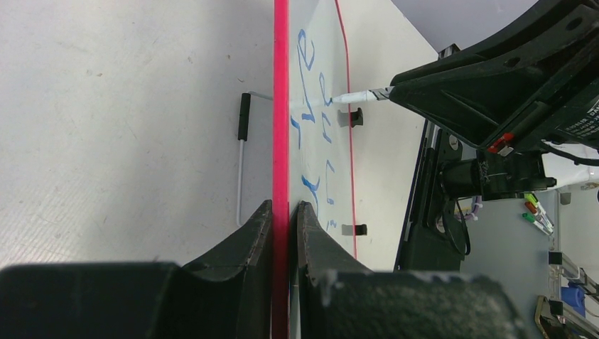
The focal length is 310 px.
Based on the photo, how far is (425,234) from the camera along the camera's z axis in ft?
1.60

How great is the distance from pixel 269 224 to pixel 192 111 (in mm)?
240

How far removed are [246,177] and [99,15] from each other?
0.20 metres

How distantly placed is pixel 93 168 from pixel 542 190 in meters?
0.52

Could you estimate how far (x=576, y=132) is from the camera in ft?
0.68

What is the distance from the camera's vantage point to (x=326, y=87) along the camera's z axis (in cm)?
25.0

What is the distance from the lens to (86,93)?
0.863 feet

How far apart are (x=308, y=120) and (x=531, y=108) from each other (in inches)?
5.99

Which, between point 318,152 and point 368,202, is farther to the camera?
point 368,202

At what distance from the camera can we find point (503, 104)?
0.22m

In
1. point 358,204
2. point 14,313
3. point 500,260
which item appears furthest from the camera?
point 500,260

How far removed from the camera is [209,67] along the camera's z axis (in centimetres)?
33.2

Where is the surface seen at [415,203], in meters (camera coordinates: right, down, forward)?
(0.187, 0.055, 0.497)

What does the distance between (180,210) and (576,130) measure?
319mm

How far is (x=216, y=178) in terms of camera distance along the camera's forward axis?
316 millimetres

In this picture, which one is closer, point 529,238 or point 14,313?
point 14,313

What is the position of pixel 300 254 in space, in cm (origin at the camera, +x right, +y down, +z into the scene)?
(0.0, 2.4, 8.5)

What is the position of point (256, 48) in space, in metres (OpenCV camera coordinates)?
(-0.051, -0.145, 0.370)

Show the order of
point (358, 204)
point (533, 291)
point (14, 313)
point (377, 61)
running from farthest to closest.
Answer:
1. point (533, 291)
2. point (377, 61)
3. point (358, 204)
4. point (14, 313)

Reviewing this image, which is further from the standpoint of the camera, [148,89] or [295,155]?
[148,89]

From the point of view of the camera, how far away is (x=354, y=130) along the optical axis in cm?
43.9

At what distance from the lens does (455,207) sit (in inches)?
21.35

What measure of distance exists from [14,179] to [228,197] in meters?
0.17
